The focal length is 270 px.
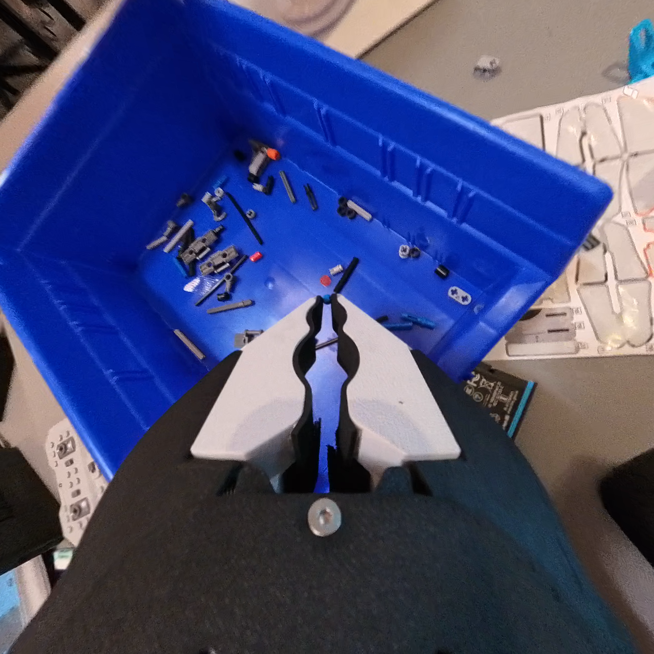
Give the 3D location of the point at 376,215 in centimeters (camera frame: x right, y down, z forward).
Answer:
(3.7, -8.3, 20.5)

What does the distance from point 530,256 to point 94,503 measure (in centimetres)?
32.9

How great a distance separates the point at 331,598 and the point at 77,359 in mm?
190

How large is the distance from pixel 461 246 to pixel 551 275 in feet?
0.153

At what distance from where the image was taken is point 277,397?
0.078m

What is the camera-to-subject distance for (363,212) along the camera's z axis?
20.9 centimetres

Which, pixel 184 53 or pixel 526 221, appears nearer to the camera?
pixel 526 221

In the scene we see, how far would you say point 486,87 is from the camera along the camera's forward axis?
0.204m

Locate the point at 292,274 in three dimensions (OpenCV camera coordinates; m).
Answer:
(-0.028, -0.043, 0.225)

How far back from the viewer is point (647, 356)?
15.9 centimetres

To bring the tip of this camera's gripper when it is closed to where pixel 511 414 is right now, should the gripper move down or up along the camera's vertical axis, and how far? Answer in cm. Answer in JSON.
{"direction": "down", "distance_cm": 6.5}

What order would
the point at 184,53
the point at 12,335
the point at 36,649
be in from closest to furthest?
the point at 36,649, the point at 184,53, the point at 12,335

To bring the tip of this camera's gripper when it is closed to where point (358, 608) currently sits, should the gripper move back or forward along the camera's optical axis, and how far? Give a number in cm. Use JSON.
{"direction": "back", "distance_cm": 11.2}

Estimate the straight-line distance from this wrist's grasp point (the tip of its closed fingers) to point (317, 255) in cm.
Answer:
8.1

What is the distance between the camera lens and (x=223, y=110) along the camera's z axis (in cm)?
24.0

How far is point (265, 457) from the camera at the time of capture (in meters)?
0.065

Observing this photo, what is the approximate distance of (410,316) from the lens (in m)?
0.191

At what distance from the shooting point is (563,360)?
6.69 inches

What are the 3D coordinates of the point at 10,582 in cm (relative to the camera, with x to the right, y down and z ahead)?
(-30.4, 24.6, 26.3)

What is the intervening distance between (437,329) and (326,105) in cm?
14.9

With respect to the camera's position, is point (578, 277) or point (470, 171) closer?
point (470, 171)

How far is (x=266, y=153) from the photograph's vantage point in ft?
0.781

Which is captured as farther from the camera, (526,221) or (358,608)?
(526,221)

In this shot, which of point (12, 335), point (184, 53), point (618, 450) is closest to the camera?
point (618, 450)

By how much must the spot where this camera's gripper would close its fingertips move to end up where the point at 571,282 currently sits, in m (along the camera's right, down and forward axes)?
(0.154, -0.013, 0.021)

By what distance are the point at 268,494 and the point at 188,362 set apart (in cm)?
20.1

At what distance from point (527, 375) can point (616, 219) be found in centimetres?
11.1
